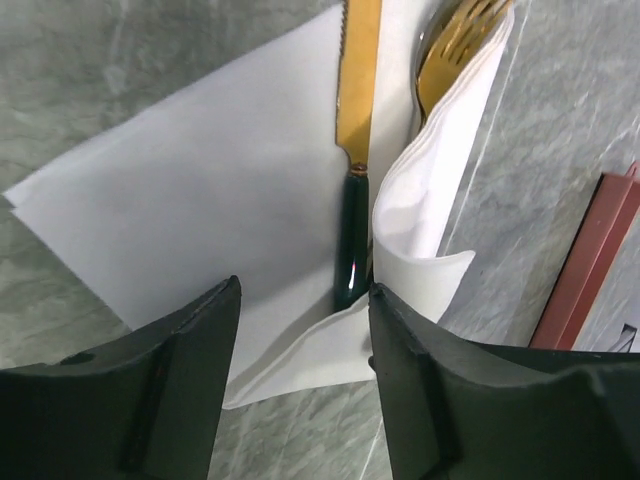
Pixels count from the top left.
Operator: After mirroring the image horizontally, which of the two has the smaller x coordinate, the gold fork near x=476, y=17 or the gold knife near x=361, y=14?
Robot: The gold fork
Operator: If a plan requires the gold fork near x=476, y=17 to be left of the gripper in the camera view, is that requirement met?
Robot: No
